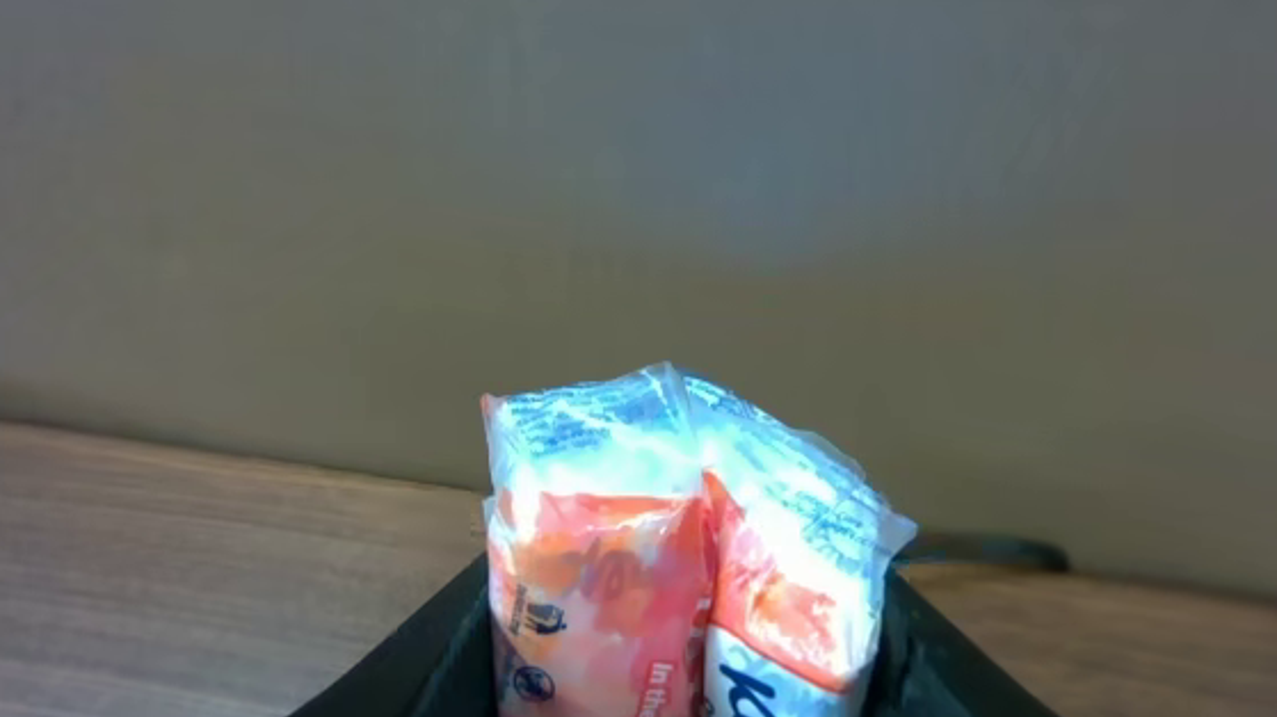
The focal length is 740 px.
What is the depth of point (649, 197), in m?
0.221
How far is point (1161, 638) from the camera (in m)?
0.254
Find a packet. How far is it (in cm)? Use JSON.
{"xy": [601, 567], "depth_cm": 7.4}
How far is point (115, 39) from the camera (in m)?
0.229
